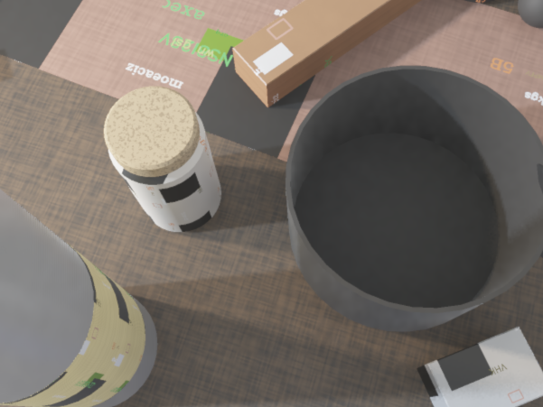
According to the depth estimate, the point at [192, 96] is 51.3 centimetres from the camera.
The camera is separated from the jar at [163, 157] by 35.6 centimetres.
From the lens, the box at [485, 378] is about 39.1 centimetres away.
